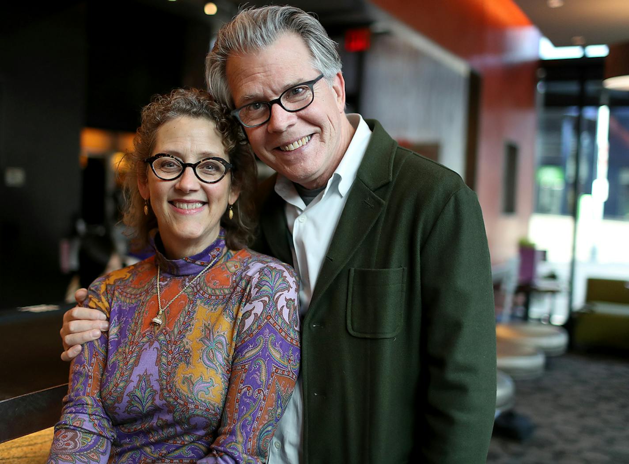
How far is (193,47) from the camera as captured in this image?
733 cm

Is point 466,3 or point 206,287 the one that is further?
point 466,3

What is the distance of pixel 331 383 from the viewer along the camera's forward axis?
1404 millimetres

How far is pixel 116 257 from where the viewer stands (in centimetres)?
430

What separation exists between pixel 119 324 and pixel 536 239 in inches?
369

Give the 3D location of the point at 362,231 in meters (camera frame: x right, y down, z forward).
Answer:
(0.12, 0.00, 1.43)

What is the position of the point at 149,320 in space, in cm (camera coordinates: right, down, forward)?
(-41, 22, 149)

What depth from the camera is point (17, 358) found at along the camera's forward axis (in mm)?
1711

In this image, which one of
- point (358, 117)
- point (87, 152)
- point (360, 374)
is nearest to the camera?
point (360, 374)

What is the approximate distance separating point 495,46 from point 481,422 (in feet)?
25.7

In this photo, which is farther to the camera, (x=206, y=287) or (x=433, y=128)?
(x=433, y=128)

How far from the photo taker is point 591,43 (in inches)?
318

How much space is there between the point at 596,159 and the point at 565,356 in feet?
9.70

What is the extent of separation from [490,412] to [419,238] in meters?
0.42

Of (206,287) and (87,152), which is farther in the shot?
(87,152)

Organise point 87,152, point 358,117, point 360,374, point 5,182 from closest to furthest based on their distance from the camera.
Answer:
point 360,374 → point 358,117 → point 5,182 → point 87,152

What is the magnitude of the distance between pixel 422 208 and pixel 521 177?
9449 mm

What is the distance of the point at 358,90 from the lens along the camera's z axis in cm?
657

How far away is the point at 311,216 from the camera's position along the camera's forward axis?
1.55 meters

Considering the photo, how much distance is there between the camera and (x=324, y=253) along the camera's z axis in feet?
4.91

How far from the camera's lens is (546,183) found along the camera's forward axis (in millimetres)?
9836

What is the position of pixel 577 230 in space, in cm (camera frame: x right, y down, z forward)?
(376, -3, 852)

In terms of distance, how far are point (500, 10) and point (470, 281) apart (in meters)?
8.00
